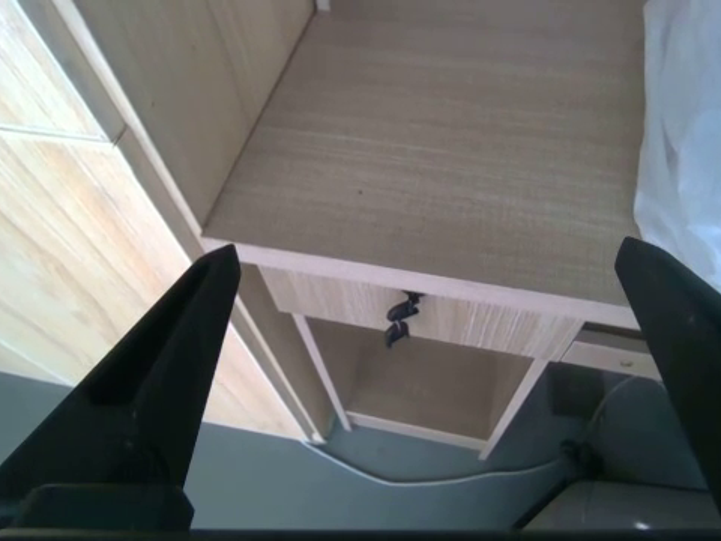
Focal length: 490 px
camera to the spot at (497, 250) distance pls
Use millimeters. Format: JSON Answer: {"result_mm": 372}
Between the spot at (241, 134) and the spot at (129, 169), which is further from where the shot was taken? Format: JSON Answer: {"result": "spot at (241, 134)"}
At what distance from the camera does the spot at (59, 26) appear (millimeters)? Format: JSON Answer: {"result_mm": 251}
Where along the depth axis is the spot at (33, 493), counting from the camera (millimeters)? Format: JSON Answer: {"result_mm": 67}
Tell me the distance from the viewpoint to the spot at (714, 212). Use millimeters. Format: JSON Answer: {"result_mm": 283}
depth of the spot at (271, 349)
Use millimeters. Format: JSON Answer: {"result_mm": 596}
